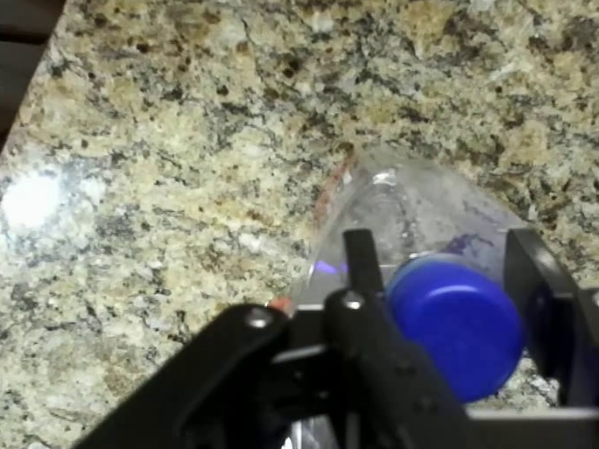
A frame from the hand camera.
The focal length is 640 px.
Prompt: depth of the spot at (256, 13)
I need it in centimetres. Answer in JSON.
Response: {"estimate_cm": 30.6}

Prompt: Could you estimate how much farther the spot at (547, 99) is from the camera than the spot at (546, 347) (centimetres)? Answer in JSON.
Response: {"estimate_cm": 16.4}

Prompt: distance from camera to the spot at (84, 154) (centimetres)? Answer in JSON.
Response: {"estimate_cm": 32.7}

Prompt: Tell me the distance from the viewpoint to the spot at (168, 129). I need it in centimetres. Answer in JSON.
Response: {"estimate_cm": 32.0}

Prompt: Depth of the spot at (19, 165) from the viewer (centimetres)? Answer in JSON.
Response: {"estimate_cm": 33.0}

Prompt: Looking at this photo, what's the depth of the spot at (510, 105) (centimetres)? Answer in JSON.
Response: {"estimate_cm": 30.4}

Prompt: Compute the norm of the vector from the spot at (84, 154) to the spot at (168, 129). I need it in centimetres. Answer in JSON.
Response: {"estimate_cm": 4.5}

